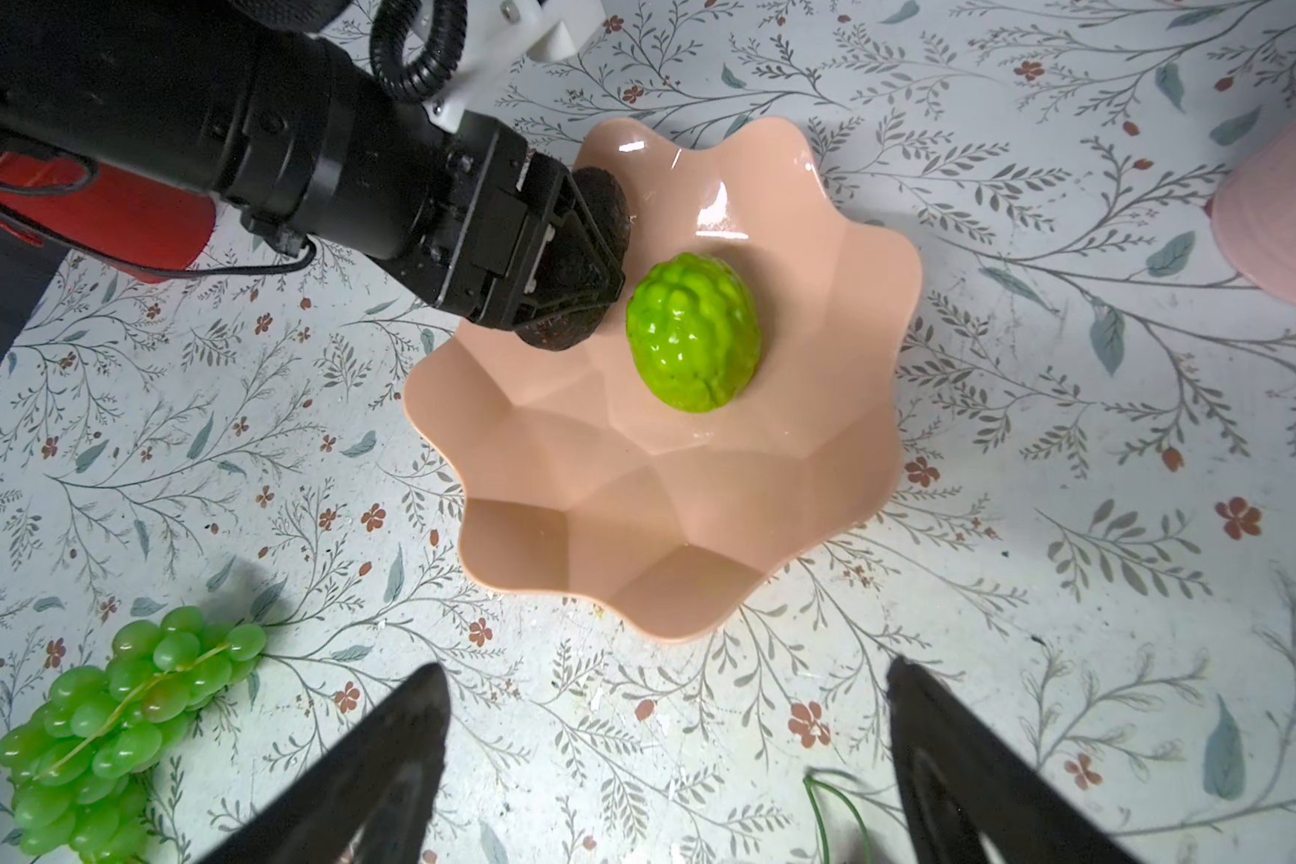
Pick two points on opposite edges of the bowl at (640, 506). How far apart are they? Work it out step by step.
Physical size ≈ 22.7 cm
Edges: (533, 591), (827, 197)
Apparent size = √((827 - 533)² + (591 - 197)²) = 492 px
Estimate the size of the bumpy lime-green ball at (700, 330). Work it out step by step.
Physical size ≈ 6.2 cm
Edges: (632, 351), (755, 314)
Apparent size = √((755 - 632)² + (351 - 314)²) = 128 px
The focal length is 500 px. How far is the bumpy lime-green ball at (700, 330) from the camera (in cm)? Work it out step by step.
Depth = focal length × physical size / apparent size = 500 × 6.2 / 128 = 24.2 cm
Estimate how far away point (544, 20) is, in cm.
19.2
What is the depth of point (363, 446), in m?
0.34
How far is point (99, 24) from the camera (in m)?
0.12
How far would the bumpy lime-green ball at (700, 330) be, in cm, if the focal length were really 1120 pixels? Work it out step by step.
Depth = focal length × physical size / apparent size = 1120 × 6.2 / 128 = 54.2 cm
